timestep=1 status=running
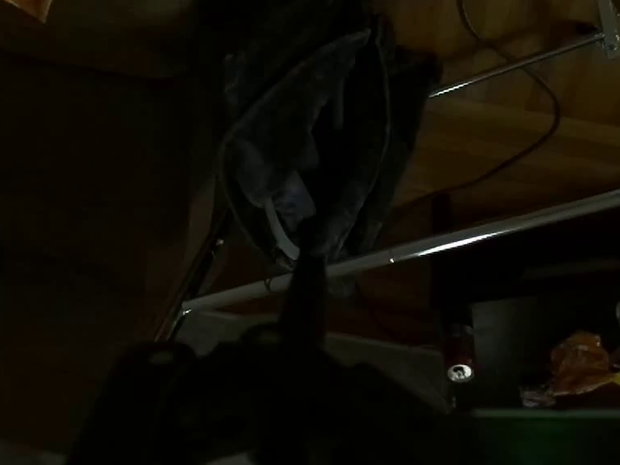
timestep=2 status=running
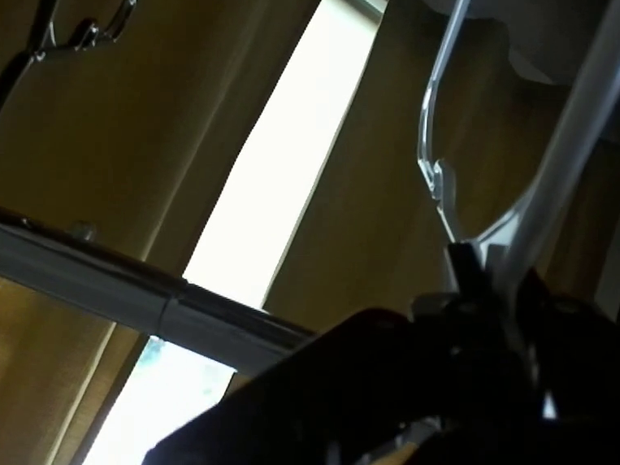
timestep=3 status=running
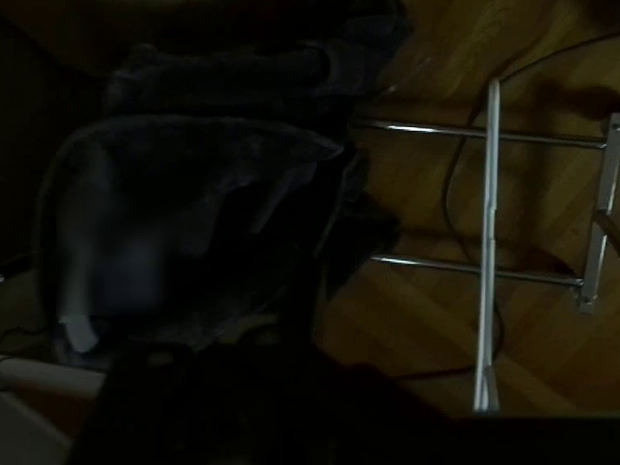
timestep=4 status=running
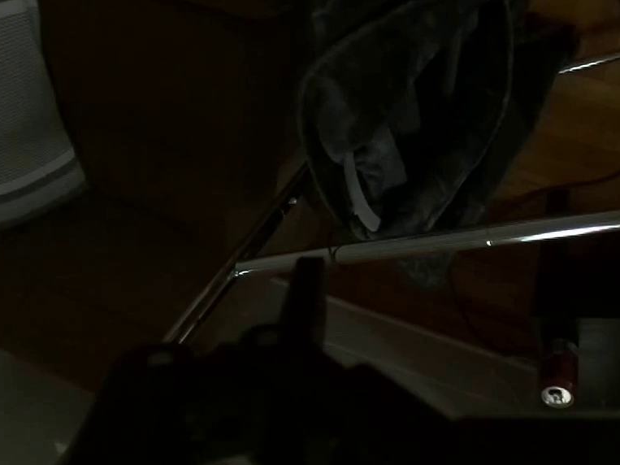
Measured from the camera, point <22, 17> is one hundred ten centimetres away.
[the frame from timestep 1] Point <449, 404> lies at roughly one hundred seventy-seven centimetres from the camera.
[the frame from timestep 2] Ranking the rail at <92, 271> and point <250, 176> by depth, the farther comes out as point <250, 176>.
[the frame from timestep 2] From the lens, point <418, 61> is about one hundred forty-two centimetres away.
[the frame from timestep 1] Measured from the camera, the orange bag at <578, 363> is one hundred nineteen centimetres away.
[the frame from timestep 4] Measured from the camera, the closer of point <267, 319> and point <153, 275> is point <153, 275>.
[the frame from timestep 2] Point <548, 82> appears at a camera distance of one hundred fifty-seven centimetres.
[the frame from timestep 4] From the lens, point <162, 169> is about one hundred twenty-four centimetres away.
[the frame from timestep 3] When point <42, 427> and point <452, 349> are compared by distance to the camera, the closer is point <452, 349>.
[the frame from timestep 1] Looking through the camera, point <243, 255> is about one hundred eighty-seven centimetres away.
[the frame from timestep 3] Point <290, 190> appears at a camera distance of one hundred four centimetres.
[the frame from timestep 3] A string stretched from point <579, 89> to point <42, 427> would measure one hundred fifty centimetres.
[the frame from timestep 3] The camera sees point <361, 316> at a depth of one hundred twenty-eight centimetres.
